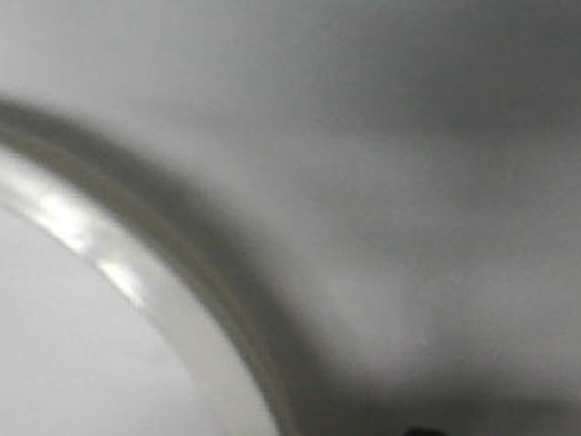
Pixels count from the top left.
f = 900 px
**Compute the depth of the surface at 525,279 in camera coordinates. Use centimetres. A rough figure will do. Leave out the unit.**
12

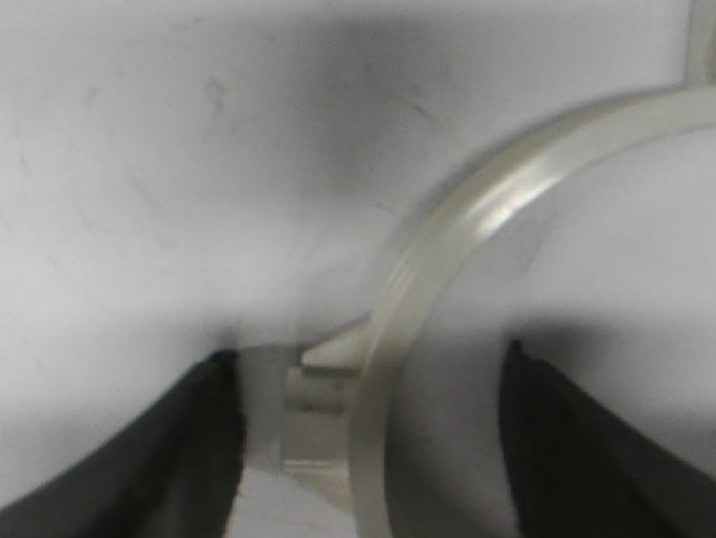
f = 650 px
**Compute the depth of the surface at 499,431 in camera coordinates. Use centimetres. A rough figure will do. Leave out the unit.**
12

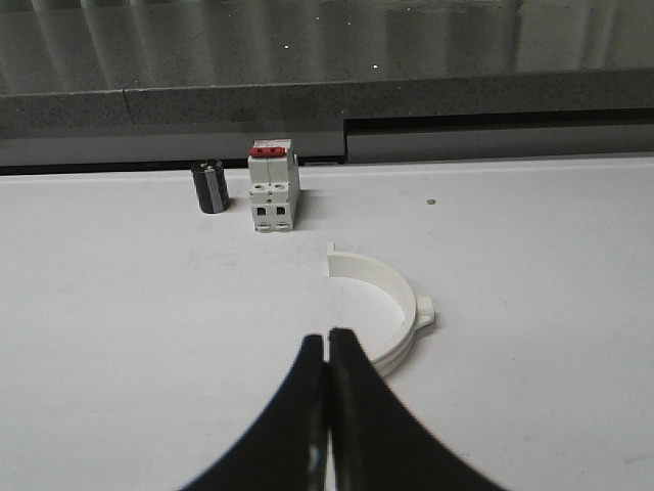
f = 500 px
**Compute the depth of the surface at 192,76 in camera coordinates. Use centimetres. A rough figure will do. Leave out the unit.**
55

